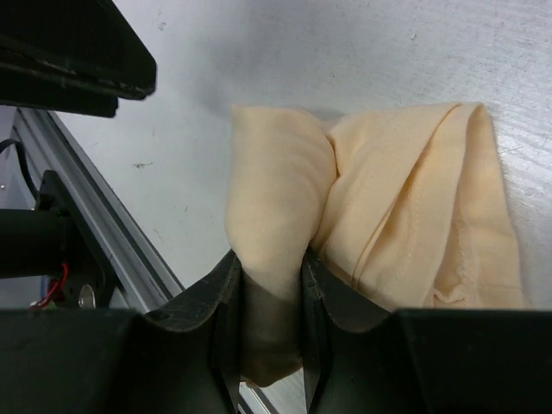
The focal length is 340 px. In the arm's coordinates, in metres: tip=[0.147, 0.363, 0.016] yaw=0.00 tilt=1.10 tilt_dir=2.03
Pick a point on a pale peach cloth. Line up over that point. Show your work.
Pale peach cloth: at (393, 191)
Spot straight below the gripper: (292, 246)
Gap right in the image ~ 0.055 m
Gap up in the image ~ 0.022 m
Image right, in the arm's axes = (cos(yaw), sin(yaw)) = (cos(0.00), sin(0.00)) = (1.000, 0.000)
Image up, in the arm's axes = (-sin(yaw), cos(yaw)) = (0.000, 1.000)
Move = gap right * image right + gap up * image up = 0.055 * (1.000, 0.000) + 0.022 * (0.000, 1.000) = (0.055, 0.022) m
Target = tip + move = (0.147, 0.363) + (0.055, 0.022) = (0.202, 0.385) m
Distance to move = sqrt(0.055**2 + 0.022**2) = 0.059 m
Lined up before moving (within 0.02 m)? 0.059 >= 0.02, so no
